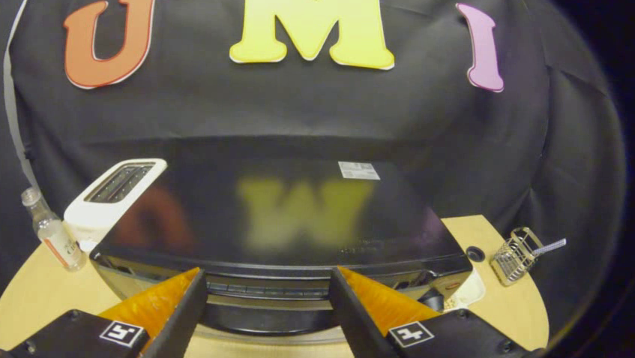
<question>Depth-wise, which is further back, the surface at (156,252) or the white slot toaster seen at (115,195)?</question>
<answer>It's the white slot toaster seen at (115,195).</answer>
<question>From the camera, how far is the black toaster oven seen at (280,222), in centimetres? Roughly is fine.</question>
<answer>I'd say 20 cm.</answer>
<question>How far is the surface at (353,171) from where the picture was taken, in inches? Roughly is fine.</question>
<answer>It's roughly 12 in from the lens.</answer>
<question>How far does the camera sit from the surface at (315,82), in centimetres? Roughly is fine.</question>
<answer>The depth is 45 cm.</answer>
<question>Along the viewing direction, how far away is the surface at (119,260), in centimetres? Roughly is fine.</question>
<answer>About 13 cm.</answer>
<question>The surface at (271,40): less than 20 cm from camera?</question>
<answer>nope</answer>
